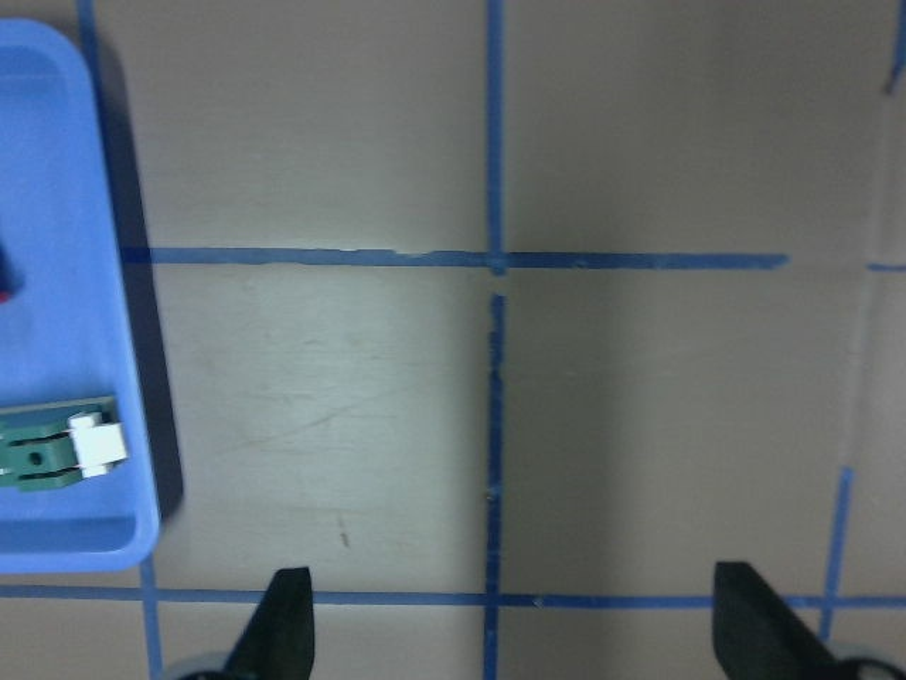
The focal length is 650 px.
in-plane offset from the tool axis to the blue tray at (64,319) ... Left by 26cm, up by 4cm.
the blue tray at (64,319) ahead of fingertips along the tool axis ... 26cm.
